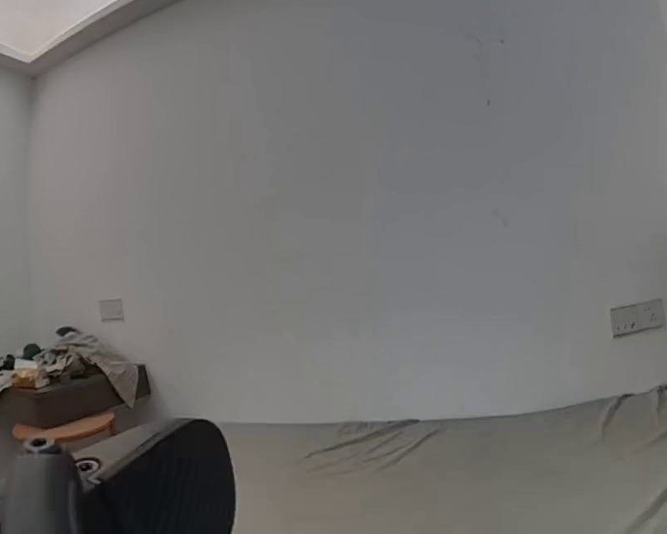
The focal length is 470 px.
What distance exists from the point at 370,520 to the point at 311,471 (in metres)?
0.364

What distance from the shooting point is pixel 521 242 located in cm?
140.1

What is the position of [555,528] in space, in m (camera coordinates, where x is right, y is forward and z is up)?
(0.380, 0.759, -0.528)

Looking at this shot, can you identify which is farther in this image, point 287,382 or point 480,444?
point 287,382

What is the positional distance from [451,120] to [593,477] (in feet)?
3.822

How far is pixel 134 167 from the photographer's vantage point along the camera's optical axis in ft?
6.865

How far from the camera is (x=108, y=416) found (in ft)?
5.808

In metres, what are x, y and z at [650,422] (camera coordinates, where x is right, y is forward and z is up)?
(0.817, 1.038, -0.465)

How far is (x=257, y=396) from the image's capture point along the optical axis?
6.088ft

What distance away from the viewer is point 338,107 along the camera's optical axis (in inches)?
64.89

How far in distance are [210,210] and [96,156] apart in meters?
0.852

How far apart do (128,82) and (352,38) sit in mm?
1215

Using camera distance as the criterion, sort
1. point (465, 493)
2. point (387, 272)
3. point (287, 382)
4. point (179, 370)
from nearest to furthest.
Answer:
point (465, 493), point (387, 272), point (287, 382), point (179, 370)

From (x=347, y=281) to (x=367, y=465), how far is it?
2.082ft

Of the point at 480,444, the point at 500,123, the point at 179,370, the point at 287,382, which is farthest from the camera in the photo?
the point at 179,370

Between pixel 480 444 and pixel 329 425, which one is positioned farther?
pixel 329 425

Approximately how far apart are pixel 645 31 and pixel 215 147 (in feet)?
5.569

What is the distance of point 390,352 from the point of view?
1610 millimetres

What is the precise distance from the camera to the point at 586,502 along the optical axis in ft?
2.630

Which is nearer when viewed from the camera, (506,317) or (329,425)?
(506,317)

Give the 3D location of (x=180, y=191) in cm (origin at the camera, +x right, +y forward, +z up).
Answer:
(-66.7, 197.0, 29.7)

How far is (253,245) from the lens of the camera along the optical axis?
1818mm

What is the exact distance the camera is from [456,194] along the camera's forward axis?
1.483 metres
